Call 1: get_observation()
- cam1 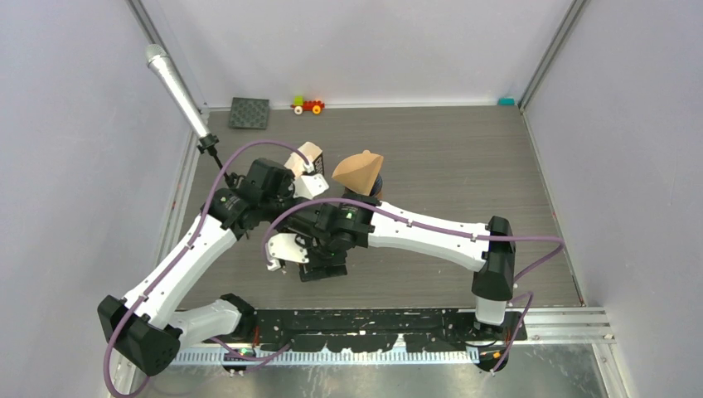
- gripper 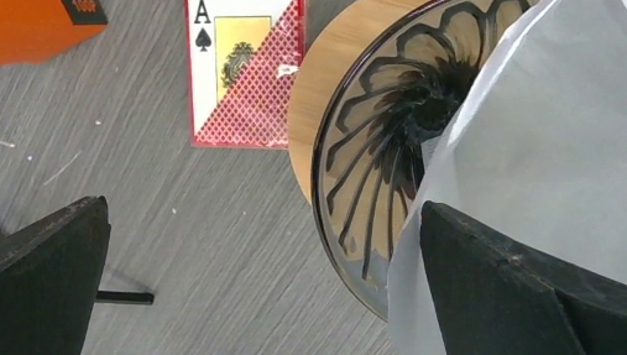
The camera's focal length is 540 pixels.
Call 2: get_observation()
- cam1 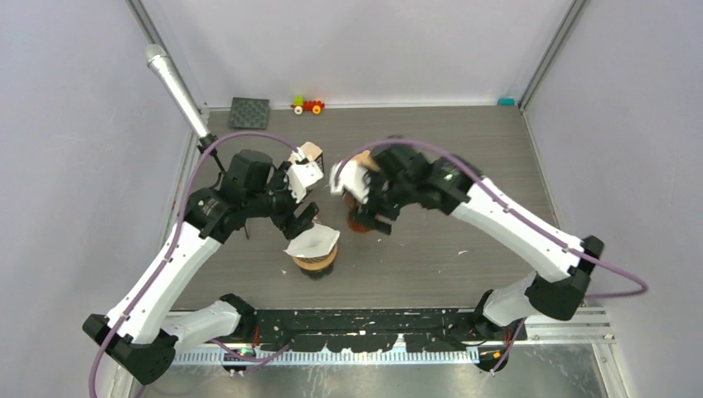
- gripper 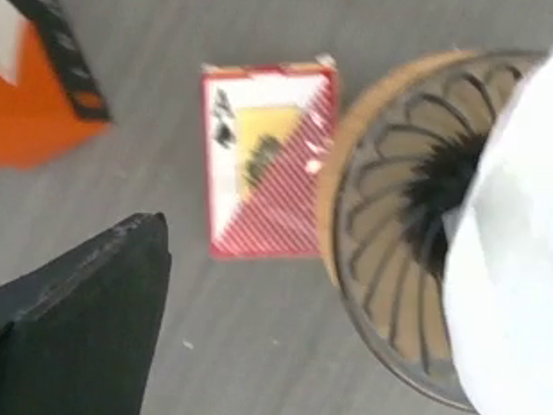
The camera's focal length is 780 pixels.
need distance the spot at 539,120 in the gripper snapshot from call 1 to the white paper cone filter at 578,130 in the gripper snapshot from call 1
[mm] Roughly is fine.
10
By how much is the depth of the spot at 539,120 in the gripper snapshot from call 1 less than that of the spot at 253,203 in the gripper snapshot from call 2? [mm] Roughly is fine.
235
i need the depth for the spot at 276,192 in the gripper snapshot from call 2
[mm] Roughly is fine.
378
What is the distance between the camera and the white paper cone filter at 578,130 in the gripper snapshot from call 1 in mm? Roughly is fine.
146
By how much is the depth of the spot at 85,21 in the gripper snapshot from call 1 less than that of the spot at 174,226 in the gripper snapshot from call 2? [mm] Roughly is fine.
136
